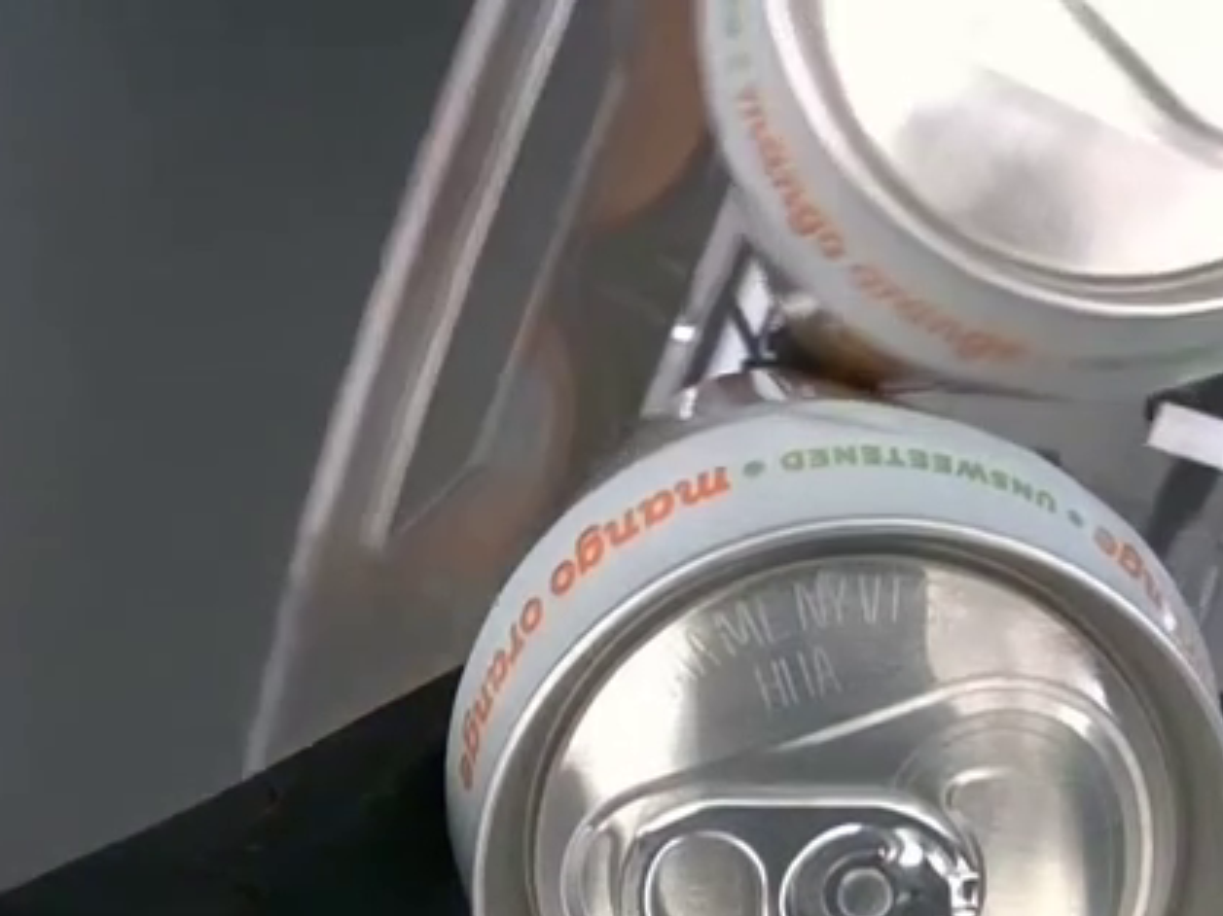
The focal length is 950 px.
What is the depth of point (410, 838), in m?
0.075
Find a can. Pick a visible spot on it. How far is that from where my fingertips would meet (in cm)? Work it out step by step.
Where the fingertips would meet: at (829, 699), depth ≈ 11.0 cm
Can: at (853, 815), depth ≈ 7.0 cm
Ahead = object depth - fingertip depth = 7.0 - 11.0 = -4.0 cm
Right of the fingertips ≈ -0.2 cm
Down from the fingertips ≈ 0.2 cm
Distance = √(ahead² + right² + down²) = √((-4.0)² + (-0.2)² + 0.2²) = 4.0 cm
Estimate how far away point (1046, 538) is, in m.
0.069
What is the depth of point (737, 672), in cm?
7.0
